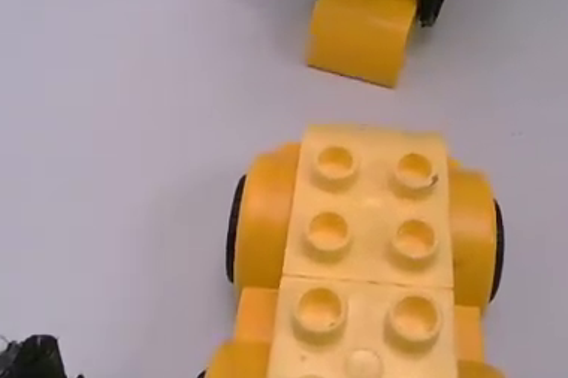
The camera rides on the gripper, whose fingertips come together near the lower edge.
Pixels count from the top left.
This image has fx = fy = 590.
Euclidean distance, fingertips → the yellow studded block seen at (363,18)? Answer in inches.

4.8 inches.

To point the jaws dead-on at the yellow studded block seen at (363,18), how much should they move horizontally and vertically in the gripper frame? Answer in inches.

Right 0.2 inches; up 1.2 inches.

